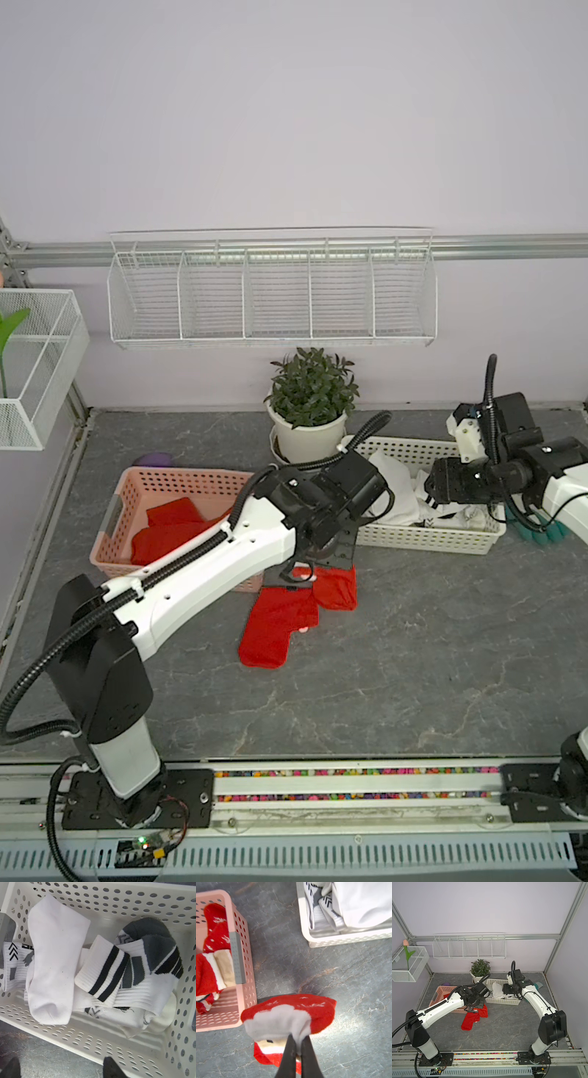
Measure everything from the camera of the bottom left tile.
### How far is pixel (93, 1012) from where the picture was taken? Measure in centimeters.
23.2 cm

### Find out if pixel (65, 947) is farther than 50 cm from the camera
no

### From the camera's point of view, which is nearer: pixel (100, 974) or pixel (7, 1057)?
pixel (100, 974)

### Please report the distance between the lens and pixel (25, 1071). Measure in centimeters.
25.4 cm

